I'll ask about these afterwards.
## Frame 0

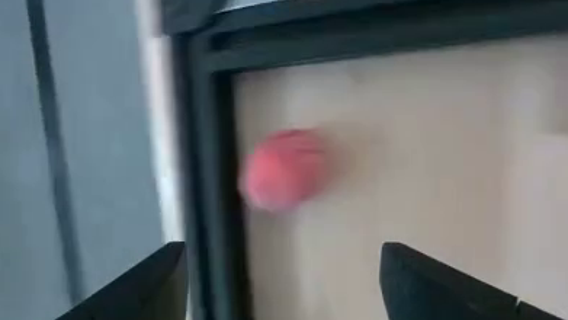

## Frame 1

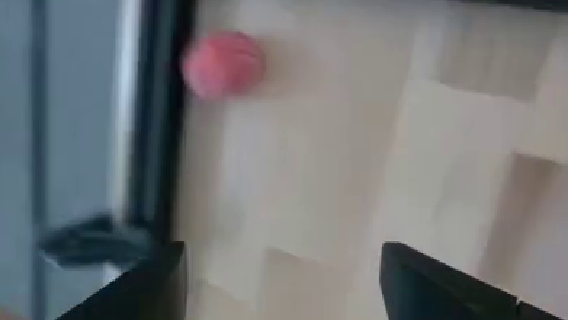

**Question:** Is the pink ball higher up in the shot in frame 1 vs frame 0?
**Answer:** Yes

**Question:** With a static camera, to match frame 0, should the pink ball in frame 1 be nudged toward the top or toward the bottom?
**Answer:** Toward the bottom

